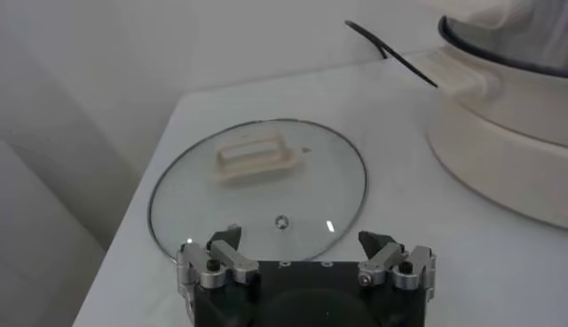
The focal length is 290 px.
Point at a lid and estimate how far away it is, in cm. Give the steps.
Location: (271, 179)
Edge pixels: (155, 188), (366, 191)
Size in the image = sqrt((366 - 155)^2 + (191 - 188)^2) = 211 px
Physical size ≈ 27.8 cm
Distance = focal length * physical size / size in the image = 290 * 27.8 / 211 = 38.2 cm
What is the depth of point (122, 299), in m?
0.285
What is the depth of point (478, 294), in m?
0.237
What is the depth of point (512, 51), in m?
0.227
